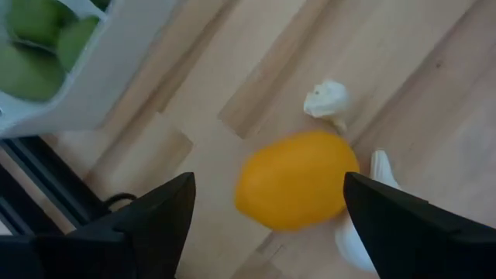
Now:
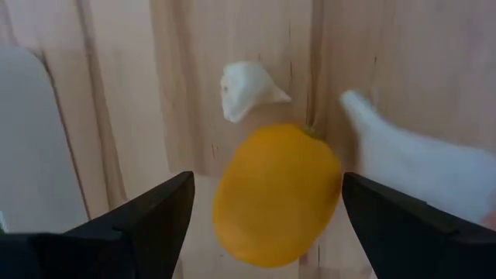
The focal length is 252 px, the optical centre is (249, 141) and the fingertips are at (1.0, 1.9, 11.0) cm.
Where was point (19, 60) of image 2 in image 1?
out of view
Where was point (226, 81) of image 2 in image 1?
[321, 89]
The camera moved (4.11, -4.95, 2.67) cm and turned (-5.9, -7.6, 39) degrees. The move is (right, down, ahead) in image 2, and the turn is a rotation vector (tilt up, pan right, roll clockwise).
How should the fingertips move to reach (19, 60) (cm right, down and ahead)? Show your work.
Same point in image 1: out of view, so can't triangulate
Depth by eye ≈ 16.7 cm
Right of the camera ≈ -15.5 cm
Down from the camera ≈ -5.5 cm
Offset = (right, down, depth) - fingertips = (-15.5, -5.5, 16.7) - (1.0, 1.9, 11.0) = (-16.5, -7.4, 5.7) cm
Between the fingers? no
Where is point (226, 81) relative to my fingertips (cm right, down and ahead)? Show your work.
Same point in image 1: (321, 89)
Lens distortion: small
Corrected for the turn = (321, 89) rotated by (5.9, 7.6, -39) degrees = (297, 13)
Parallax in x = 297 - 226 = 71 px
Pixels from centre = 297 - 249 = 48 px
Depth = (focal length · move right - pixels from centre · move ahead) / parallax = (252 · 4.11 - 48 · 2.67) / 71 = (1035.72 - 128.16) / 71 = 907.56 / 71 = 12.8 cm
Right of the camera = (x - centre x) · depth / focal length = (226 - 249) · 12.8 / 252 = -1.2 cm
Down from the camera = (y - centre y) · depth / focal length = (81 - 141) · 12.8 / 252 = -3.0 cm
Offset = (right, down, depth) - fingertips = (-1.2, -3.0, 12.8) - (1.0, 1.9, 11.0) = (-2.2, -4.9, 1.8) cm
Between the fingers? no
